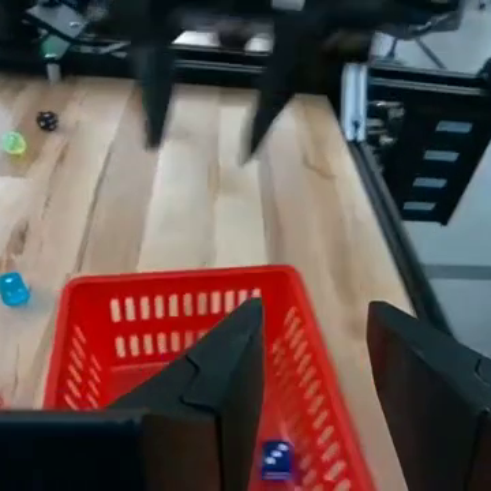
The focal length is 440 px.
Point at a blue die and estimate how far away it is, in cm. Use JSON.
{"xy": [14, 291], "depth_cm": 25.7}
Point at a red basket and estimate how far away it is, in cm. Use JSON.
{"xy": [134, 318], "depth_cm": 22.6}
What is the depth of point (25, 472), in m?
0.036
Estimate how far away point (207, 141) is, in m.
0.429
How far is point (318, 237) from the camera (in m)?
0.342
